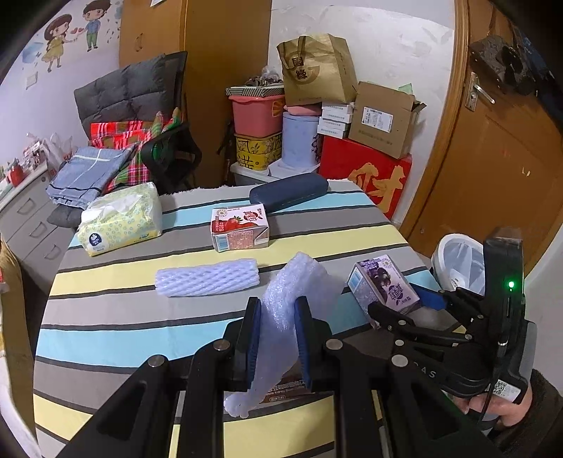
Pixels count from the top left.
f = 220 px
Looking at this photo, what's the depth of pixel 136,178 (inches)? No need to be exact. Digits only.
18
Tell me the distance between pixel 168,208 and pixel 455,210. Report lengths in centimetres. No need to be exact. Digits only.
109
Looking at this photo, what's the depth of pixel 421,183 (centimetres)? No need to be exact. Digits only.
80
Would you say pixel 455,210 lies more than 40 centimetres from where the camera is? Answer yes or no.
yes
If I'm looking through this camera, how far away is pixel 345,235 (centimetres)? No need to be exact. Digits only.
30
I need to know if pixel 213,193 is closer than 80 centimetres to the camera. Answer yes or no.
yes
